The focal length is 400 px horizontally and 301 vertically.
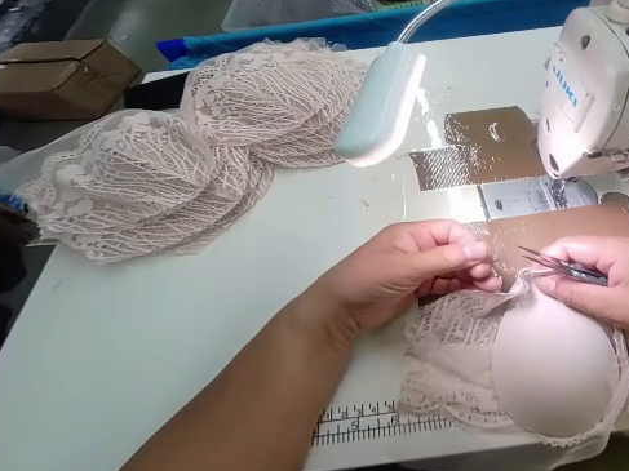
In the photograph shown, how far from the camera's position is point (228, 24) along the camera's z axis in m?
1.43

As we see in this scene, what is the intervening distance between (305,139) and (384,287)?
0.738 ft

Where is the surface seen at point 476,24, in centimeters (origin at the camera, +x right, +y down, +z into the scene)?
(23.6, -42.6, 51.3)

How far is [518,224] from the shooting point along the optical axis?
12.52 inches

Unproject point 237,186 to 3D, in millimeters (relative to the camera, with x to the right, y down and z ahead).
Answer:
(-64, -59, 386)

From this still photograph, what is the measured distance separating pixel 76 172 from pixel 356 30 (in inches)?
16.58

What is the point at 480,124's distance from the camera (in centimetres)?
37.0

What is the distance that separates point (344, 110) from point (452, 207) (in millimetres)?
173

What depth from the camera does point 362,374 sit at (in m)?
0.31

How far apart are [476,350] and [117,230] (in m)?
0.32

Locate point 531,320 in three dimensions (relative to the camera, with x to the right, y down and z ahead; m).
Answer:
(0.143, 0.077, 0.262)

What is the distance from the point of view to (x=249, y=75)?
15.20 inches

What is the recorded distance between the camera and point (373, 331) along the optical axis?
325 millimetres

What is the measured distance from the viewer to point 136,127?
1.297 ft

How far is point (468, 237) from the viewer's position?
26.8cm

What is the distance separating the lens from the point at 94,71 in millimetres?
1752
